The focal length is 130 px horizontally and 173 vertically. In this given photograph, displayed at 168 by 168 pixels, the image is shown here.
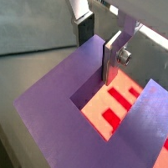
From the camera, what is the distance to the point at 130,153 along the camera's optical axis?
0.288ft

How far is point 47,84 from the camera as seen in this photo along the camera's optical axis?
0.119 metres

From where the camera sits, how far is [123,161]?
8.5 cm

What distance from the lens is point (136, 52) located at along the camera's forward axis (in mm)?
466

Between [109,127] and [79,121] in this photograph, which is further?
[109,127]

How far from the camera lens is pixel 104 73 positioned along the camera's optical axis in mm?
131

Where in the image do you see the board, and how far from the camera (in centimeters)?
[123, 99], 32.0 centimeters

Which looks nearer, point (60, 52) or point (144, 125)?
point (144, 125)

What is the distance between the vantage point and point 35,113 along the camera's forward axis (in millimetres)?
105

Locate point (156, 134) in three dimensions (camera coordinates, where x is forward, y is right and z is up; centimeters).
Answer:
(9.4, 5.5, -2.8)

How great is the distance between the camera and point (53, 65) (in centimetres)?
41.8

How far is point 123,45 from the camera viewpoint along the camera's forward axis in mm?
117

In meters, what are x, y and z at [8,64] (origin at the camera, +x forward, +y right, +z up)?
(0.349, -0.196, 0.037)

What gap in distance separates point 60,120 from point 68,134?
11mm

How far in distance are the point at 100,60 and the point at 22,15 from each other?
0.372m

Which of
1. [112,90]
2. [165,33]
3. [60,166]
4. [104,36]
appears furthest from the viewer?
[104,36]

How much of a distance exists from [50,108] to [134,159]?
0.070 m

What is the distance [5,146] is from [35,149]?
7.0 centimetres
